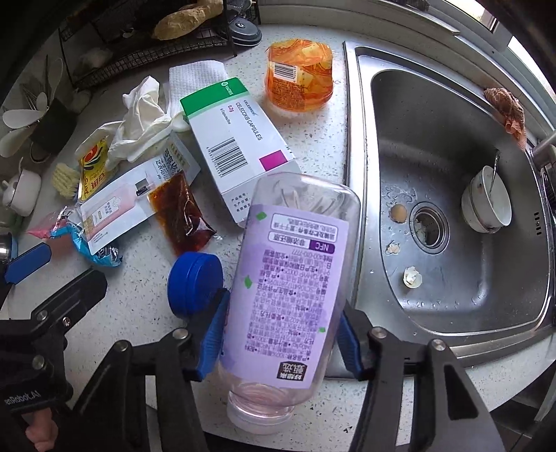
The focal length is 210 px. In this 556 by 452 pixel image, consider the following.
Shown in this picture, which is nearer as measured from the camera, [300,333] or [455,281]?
[300,333]

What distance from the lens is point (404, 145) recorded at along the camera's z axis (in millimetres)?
348

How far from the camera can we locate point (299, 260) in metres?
0.082

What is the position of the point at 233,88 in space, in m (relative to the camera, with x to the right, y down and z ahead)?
(-0.040, -0.130, 0.148)

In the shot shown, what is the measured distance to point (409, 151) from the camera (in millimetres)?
353

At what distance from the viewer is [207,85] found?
0.607ft

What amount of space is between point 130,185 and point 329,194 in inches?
6.73

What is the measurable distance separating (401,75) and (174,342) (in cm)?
38.1

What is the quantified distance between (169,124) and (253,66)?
128mm

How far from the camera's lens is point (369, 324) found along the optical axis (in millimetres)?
84

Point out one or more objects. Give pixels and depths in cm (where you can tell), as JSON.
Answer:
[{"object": "steel sink", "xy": [452, 296], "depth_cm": 30.1}, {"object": "cup", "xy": [487, 203]}, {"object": "blue cap", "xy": [195, 283], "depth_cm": 10.4}, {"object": "purple label", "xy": [292, 278], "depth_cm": 8.1}]

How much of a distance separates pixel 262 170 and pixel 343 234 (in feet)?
0.256

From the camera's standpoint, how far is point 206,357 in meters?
0.071

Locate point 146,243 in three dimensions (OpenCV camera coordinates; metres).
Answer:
(-0.113, 0.005, 0.155)

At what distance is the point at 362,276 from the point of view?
0.143m

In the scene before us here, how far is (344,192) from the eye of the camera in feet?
0.291

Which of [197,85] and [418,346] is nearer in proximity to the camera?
[418,346]

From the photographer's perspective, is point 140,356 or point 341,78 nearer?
point 140,356
